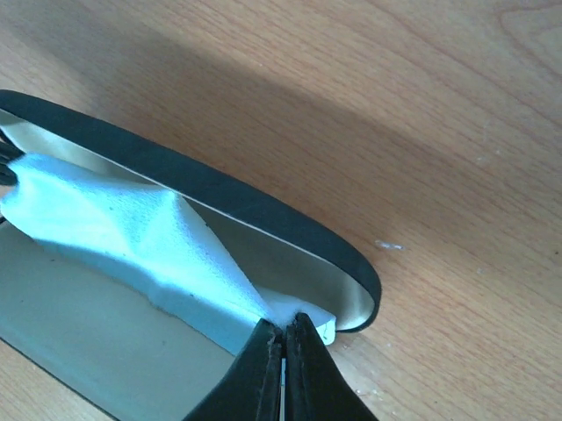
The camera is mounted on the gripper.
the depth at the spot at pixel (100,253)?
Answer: 123 mm.
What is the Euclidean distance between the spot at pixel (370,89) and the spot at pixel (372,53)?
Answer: 13 mm.
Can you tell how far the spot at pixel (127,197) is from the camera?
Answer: 103 mm.
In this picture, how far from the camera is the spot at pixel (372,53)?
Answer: 127 mm.
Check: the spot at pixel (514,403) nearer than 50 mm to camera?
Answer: No.
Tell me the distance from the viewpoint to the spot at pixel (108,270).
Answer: 128 mm.
